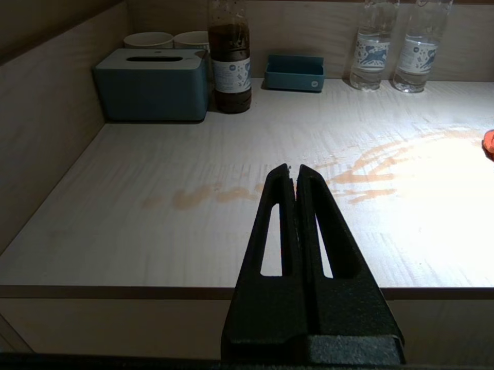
If tape were laid horizontally from the left edge of the picture, which would it reach using less tape, the white tag at (419, 52) or the white label at (231, 71)? Return JSON. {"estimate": "the white label"}
If a person looks straight into the lens, is the white tag at (419, 52) on their left side relative to the white label at (231, 71)? Return JSON. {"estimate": "yes"}
